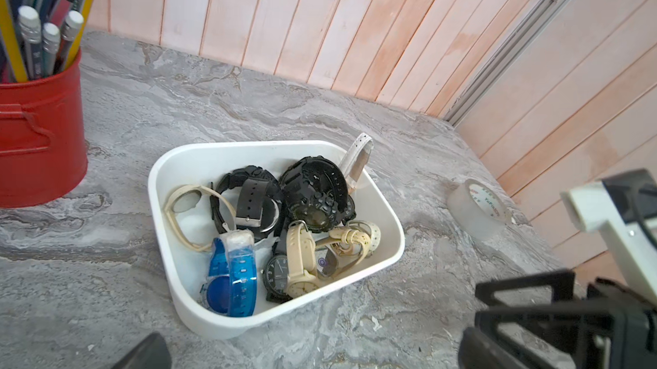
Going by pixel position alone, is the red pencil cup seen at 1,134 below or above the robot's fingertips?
above

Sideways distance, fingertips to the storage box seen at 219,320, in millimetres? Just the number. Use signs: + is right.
-60

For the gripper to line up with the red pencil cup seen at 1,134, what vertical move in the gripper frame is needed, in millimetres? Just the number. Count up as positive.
+25

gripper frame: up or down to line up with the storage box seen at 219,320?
down

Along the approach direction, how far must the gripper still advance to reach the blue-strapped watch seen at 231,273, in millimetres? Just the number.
91

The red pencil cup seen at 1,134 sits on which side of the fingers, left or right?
left

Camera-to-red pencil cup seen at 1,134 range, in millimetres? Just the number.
192

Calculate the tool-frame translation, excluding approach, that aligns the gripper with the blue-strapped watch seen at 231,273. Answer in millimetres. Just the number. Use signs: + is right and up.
[-57, -60]

